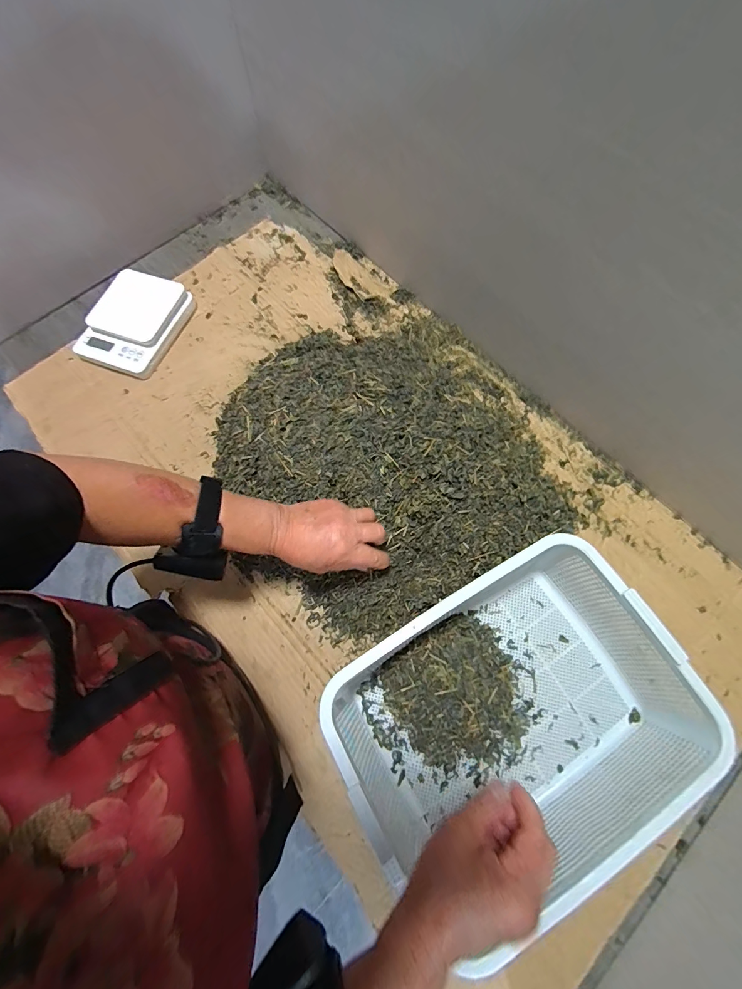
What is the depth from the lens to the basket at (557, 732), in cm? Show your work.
Opposite edges: (374, 851), (679, 642)
Actual span across the view ≈ 41.0 cm
Apparent span = √((679 - 374)² + (851 - 642)²) = 370 px
Focal length ≈ 380 px
Distance from the camera = focal length × actual span / apparent span = 380 × 41.0 / 370 = 42.1 cm
